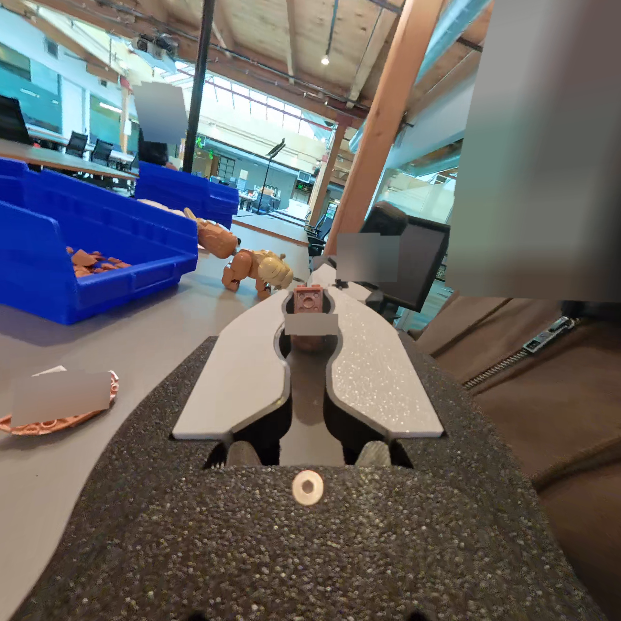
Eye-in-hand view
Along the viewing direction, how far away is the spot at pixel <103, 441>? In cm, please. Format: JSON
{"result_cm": 16.4}
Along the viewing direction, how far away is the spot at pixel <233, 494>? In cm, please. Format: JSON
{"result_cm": 4.9}
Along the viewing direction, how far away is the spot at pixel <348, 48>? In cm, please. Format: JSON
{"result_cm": 411.6}
